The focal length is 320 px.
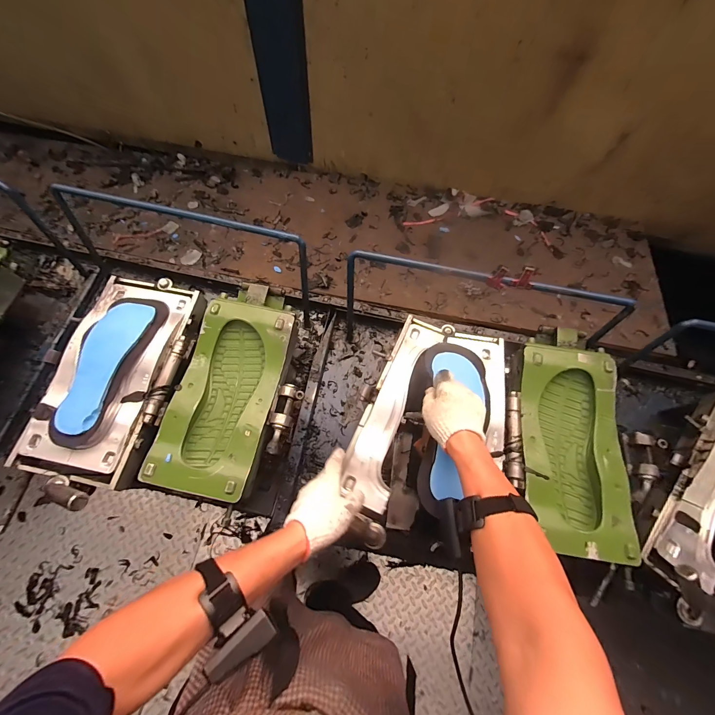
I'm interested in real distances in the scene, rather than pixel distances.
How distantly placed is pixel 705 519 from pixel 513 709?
0.553m

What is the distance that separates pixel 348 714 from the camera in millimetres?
387

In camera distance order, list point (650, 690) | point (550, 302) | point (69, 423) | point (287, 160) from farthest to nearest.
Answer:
point (650, 690), point (287, 160), point (550, 302), point (69, 423)

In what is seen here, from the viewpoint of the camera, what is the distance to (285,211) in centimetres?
104.3

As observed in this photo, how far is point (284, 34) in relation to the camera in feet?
2.687

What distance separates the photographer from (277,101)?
96.7cm

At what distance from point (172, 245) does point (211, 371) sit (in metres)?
0.595

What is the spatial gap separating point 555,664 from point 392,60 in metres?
1.132

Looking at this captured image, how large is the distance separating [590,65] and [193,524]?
1914 millimetres

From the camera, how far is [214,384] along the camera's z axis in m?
0.624

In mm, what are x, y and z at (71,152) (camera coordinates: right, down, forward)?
(-1104, -792, 1240)

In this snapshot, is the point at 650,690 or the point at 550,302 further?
the point at 650,690

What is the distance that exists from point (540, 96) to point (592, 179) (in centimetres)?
33.7

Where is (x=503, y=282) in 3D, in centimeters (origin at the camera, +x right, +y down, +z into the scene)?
(27.0, -13.9, 59.2)

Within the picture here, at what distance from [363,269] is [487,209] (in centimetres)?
49.1

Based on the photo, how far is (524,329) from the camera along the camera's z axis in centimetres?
84.3

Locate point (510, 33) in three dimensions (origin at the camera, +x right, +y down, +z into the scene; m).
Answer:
(0.336, -0.711, 0.704)

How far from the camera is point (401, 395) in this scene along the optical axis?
58.0cm

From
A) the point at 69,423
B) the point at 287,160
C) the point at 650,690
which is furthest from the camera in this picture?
the point at 650,690

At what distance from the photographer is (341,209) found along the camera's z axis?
1027 millimetres

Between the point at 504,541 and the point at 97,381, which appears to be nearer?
the point at 504,541

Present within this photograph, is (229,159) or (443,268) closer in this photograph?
(443,268)

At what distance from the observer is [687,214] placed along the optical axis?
4.027ft
